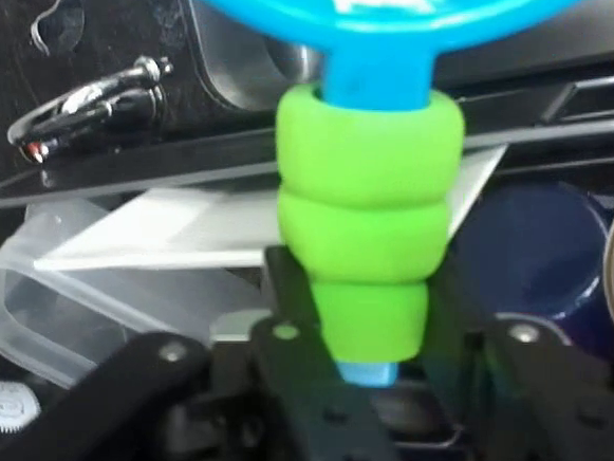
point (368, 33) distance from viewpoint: 14.1 centimetres
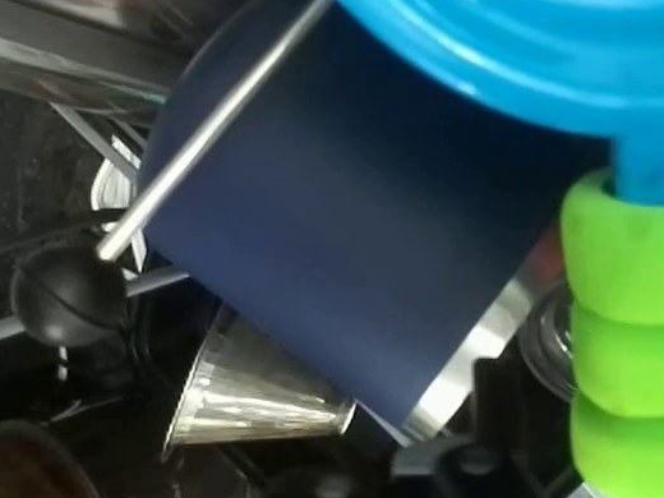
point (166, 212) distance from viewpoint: 24.4 centimetres
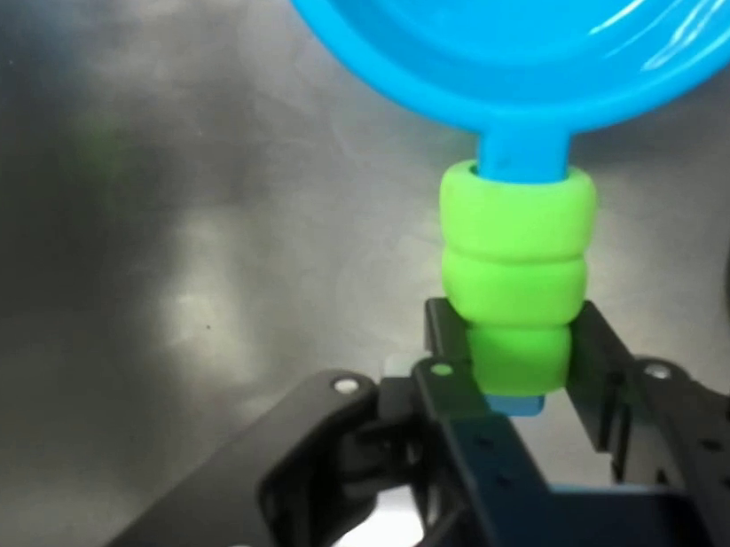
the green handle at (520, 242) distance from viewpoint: 14.4 centimetres
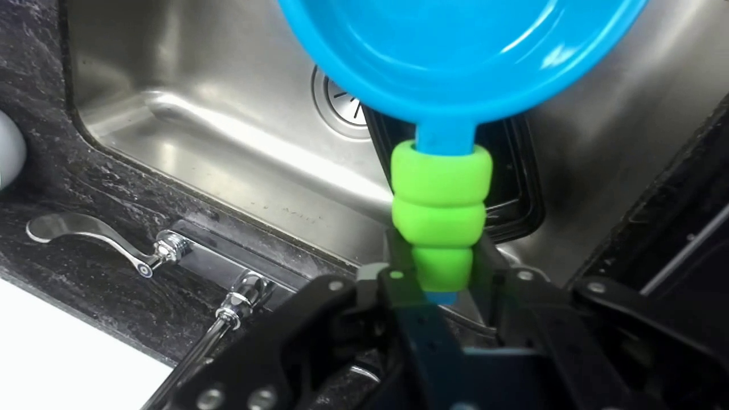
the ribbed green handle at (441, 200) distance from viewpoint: 14.9 centimetres
